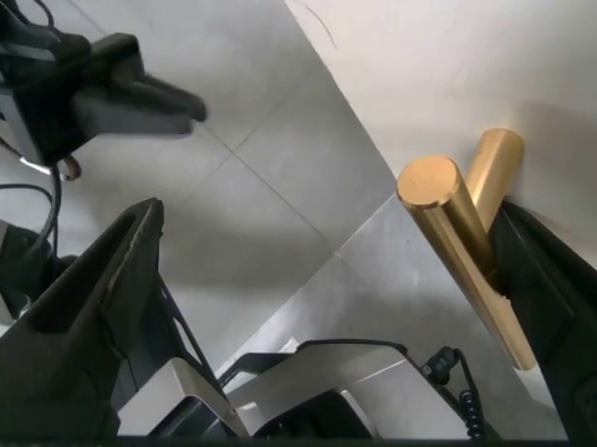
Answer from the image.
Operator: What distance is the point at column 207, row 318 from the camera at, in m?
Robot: Approximately 1.038 m.
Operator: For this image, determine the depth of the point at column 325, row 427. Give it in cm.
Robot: Approximately 68.3 cm.
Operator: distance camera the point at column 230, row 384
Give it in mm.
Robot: Approximately 783 mm.
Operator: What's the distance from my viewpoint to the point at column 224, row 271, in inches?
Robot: Approximately 38.6 in.
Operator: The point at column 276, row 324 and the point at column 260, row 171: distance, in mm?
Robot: Approximately 443 mm.
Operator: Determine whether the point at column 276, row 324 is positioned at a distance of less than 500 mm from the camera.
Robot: Nope.
